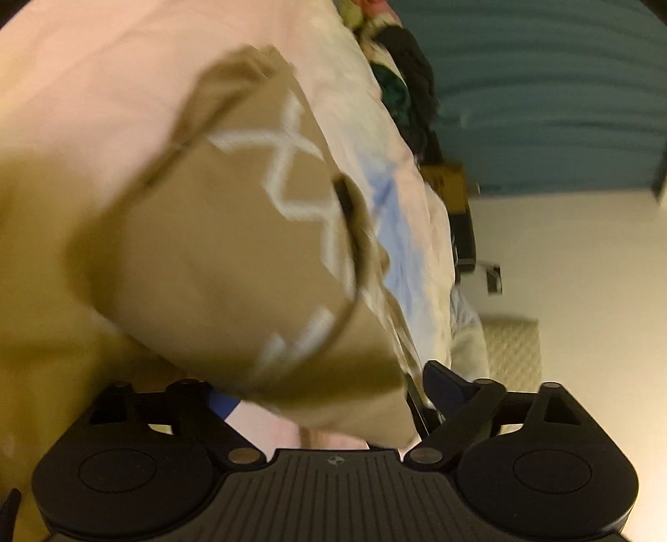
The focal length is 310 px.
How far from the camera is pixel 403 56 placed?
0.85 m

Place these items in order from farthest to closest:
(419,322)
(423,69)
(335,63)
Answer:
(423,69) > (419,322) > (335,63)

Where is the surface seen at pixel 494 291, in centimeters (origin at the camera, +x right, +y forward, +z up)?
(93.3, 165.4, -1.0)

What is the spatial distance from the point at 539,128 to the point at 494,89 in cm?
38.5

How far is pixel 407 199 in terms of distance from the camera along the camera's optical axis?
49.9cm

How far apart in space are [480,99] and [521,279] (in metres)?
1.04

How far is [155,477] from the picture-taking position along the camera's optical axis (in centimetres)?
4.6

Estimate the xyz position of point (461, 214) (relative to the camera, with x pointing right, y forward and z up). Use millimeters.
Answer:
(745, 1697, 450)

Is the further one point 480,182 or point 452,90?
point 480,182

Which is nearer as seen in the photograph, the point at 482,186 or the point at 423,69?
the point at 423,69

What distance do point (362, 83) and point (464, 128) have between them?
1.41 m

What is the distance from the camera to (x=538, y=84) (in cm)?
106.6

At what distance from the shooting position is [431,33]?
102.1 centimetres

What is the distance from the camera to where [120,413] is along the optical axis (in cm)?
7.2

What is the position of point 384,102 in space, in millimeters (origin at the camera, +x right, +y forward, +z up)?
(184, 1007, 708)

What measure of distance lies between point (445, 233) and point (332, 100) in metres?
0.57

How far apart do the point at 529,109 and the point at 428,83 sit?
744mm

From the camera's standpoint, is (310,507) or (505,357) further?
(505,357)

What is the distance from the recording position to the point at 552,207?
1645 mm

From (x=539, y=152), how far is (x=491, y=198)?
514mm

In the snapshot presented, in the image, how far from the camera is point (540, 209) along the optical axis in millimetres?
1686

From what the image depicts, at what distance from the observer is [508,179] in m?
1.73

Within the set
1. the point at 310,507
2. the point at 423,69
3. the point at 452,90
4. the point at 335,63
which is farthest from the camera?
the point at 452,90
